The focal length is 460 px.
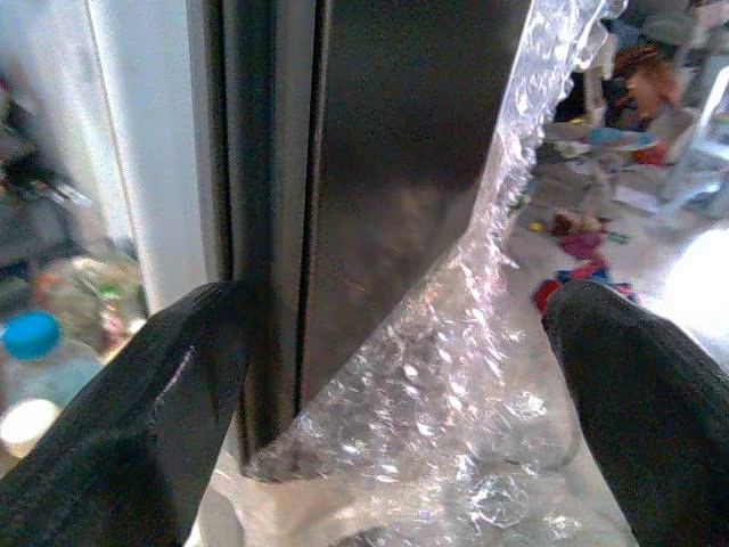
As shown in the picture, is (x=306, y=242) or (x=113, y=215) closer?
(x=306, y=242)

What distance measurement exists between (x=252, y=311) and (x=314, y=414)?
51 millimetres

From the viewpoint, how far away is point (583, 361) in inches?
3.46

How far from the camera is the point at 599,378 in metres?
0.083

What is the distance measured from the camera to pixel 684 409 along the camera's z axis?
63mm

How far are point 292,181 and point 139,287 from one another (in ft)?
1.748

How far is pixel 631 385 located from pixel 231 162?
0.077 metres

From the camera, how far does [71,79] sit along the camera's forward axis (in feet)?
1.579

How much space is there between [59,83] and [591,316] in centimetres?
58.4

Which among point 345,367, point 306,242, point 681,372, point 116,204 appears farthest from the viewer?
point 116,204

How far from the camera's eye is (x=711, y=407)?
6.0cm

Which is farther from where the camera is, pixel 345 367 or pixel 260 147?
pixel 345 367

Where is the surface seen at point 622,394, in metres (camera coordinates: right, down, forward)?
(0.043, 0.021, 0.076)

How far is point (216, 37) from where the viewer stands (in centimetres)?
7.3

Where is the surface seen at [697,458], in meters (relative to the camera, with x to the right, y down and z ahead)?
(0.044, 0.025, 0.061)

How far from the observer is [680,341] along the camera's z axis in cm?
7.1

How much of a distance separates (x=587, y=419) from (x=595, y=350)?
1.4cm

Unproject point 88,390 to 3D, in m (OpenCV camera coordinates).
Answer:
(-0.037, 0.017, 0.063)

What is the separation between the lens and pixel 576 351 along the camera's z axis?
0.090 meters

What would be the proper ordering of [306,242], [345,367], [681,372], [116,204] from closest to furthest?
1. [681,372]
2. [306,242]
3. [345,367]
4. [116,204]

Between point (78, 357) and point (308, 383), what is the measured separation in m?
0.289

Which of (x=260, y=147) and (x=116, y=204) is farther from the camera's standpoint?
(x=116, y=204)

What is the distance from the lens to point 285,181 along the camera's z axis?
0.088 m
